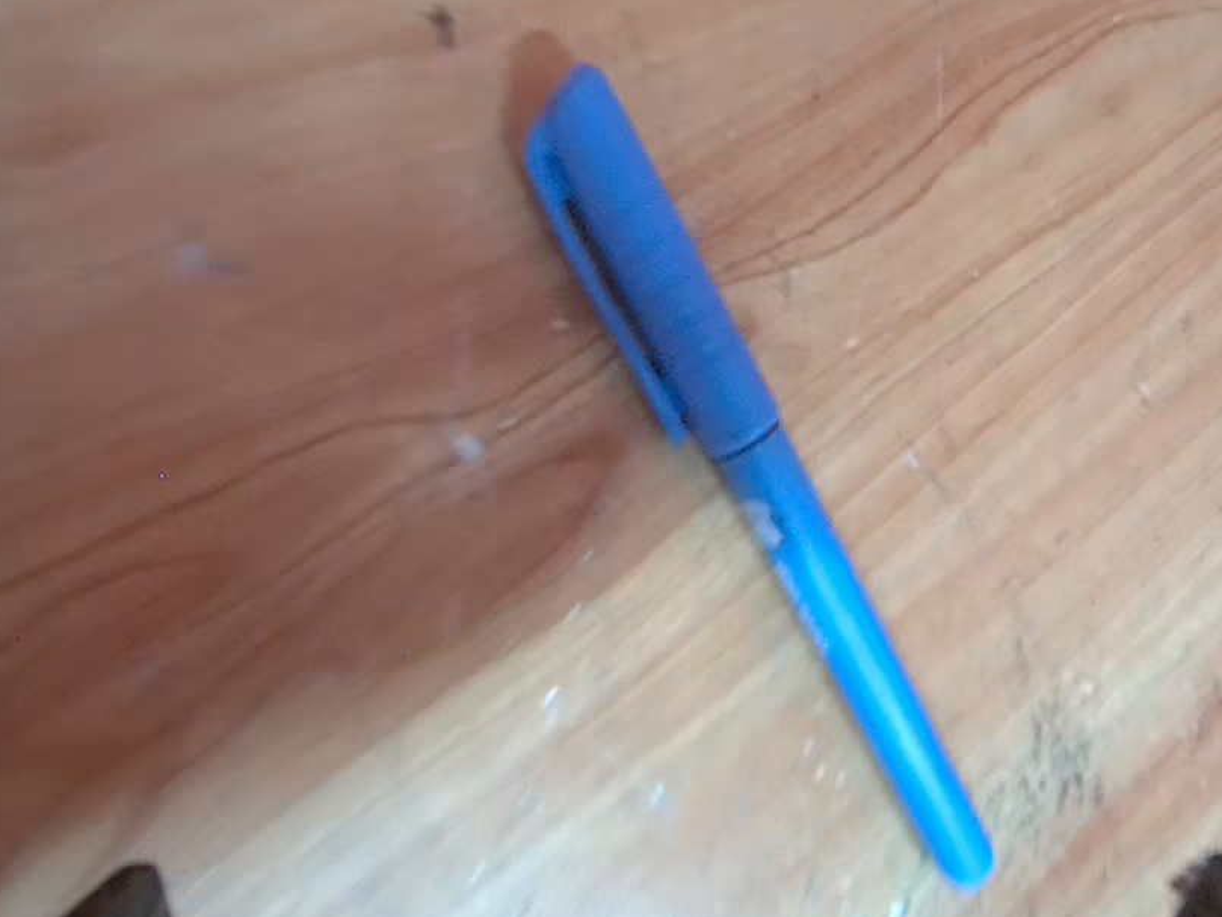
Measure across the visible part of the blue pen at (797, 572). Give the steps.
Actual span ≈ 13.5 cm
Opposite edges: (552, 99), (960, 884)
Span in the image = √((960 − 552)² + (884 − 99)²) = 885 px
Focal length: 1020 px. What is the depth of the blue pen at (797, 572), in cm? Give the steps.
Depth = focal length × actual span / span in the image = 1020 × 13.5 / 885 = 15.6 cm
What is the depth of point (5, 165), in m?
0.125
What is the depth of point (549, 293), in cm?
15.5
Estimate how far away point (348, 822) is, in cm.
13.4
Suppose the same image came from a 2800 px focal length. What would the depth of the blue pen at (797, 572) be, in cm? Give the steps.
Depth = focal length × actual span / span in the image = 2800 × 13.5 / 885 = 42.7 cm
